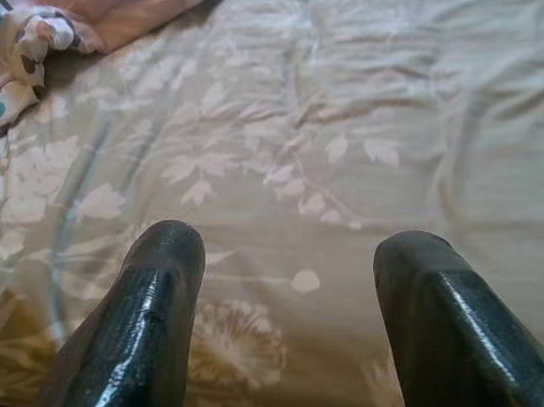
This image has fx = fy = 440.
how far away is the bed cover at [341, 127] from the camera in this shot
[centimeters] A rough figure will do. 43 centimeters.
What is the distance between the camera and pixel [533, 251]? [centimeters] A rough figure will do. 33 centimeters.
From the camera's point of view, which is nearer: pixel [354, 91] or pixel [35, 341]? Pixel [35, 341].
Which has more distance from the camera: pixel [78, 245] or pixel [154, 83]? Pixel [154, 83].
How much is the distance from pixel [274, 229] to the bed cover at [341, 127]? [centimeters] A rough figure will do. 13 centimeters.
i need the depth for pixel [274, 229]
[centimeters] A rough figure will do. 37 centimeters.
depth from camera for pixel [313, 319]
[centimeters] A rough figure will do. 32 centimeters.
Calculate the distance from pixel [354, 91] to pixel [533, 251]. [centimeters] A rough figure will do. 23 centimeters.
